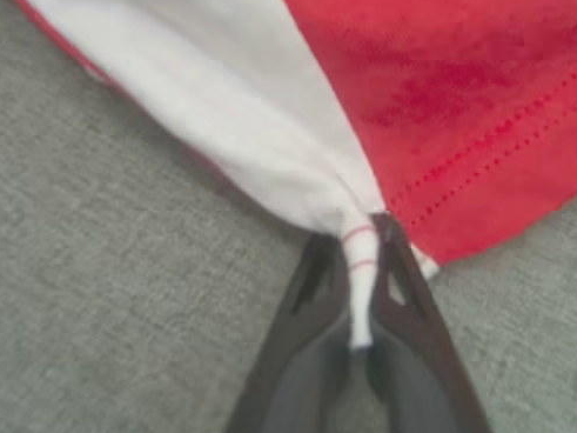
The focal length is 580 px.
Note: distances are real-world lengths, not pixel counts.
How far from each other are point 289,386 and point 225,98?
50 mm

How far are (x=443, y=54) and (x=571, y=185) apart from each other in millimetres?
33

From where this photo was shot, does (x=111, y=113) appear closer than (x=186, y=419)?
No

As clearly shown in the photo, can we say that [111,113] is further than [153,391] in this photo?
Yes

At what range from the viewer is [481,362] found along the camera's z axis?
94 mm

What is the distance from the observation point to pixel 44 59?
0.122 metres

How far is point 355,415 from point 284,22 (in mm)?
61

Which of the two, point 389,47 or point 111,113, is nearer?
point 389,47

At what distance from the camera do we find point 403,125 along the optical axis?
0.322 feet

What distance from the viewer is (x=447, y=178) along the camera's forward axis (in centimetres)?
9.8

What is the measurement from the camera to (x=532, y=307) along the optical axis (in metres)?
0.098

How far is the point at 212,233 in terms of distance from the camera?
10.4cm

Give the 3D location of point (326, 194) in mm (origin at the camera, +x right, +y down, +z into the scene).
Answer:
(6, -4, 95)

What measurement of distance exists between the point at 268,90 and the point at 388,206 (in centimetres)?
2.8

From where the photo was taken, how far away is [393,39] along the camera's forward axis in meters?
0.091

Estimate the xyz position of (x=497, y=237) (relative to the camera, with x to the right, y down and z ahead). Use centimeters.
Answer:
(3.6, 0.4, 9.9)

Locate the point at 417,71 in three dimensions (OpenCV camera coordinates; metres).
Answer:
(0.022, -0.024, 0.094)

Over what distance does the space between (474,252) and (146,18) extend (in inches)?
2.66

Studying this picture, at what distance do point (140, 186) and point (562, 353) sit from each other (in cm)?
7.9

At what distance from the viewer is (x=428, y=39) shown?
0.092 meters

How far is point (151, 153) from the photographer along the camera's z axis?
111mm
